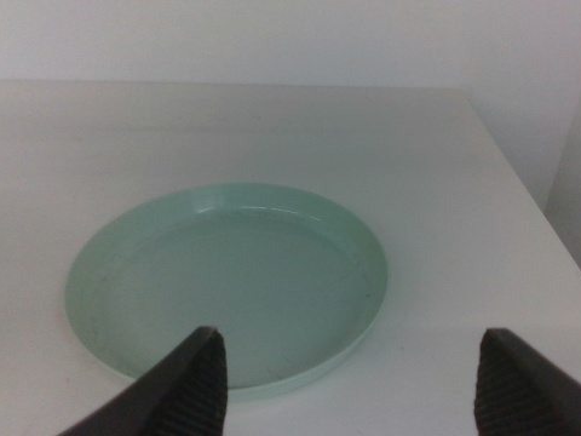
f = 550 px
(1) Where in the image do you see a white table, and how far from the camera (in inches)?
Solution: (x=447, y=159), 18.9 inches
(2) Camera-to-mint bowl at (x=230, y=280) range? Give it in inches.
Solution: 13.6 inches.
